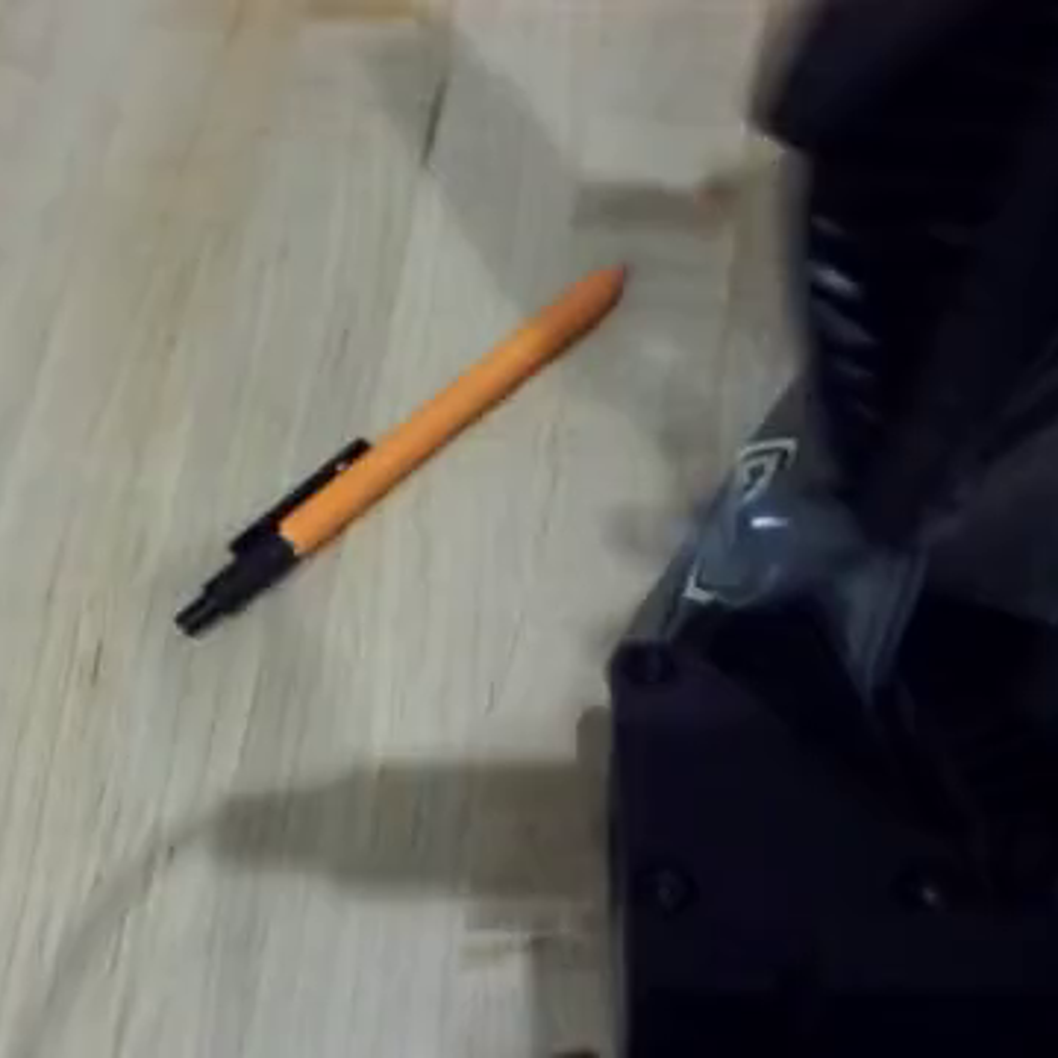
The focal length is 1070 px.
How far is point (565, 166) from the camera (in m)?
0.31
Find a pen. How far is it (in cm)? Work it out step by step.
Position in the image: (368, 468)
Endpoints: (177, 623), (615, 268)
Apparent span = √((615 − 177)² + (623 − 268)²) = 564 px
Actual span ≈ 14.5 cm
Distance from the camera = focal length × actual span / apparent span = 1070 × 14.5 / 564 = 27.5 cm
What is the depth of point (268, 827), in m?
0.25
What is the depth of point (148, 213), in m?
0.30
